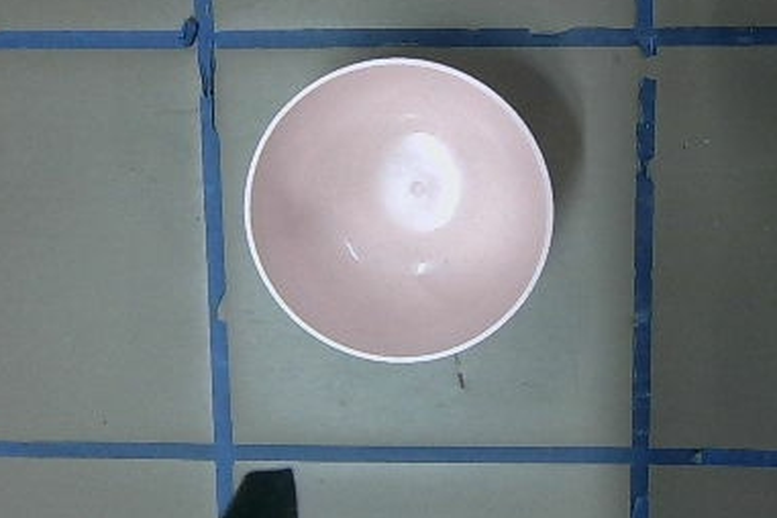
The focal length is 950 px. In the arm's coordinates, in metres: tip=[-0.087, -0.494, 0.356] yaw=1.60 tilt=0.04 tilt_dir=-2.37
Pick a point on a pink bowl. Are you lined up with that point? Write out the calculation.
Pink bowl: at (398, 184)
Where the gripper would land: (550, 217)
Offset right in the picture ≈ -0.082 m
Offset up in the picture ≈ 0.010 m
Picture right, in the arm's axes = (cos(yaw), sin(yaw)) = (cos(1.60), sin(1.60)) = (-0.029, 1.000)
Picture up, in the arm's axes = (-sin(yaw), cos(yaw)) = (-1.000, -0.029)
Move = offset right · picture right + offset up · picture up = -0.082 · (-0.029, 1.000) + 0.010 · (-1.000, -0.029) = (-0.008, -0.082) m
Goal = tip + move = (-0.087, -0.494) + (-0.008, -0.082) = (-0.095, -0.576) m
Length of the move = √((-0.008)² + (-0.082)²) = 0.082 m
Lined up (within 0.02 m)? 0.082 ≥ 0.02, so no
